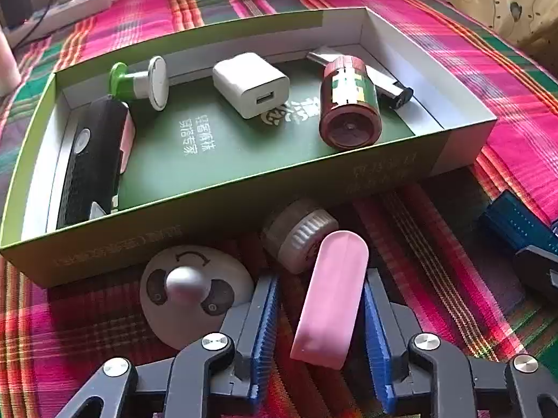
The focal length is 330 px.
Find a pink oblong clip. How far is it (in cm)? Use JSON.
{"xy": [325, 329], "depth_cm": 9.8}
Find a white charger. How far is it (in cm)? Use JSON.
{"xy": [247, 81], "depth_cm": 17.6}
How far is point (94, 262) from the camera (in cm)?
11.1
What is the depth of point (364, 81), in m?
0.165
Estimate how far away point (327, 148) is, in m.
0.176
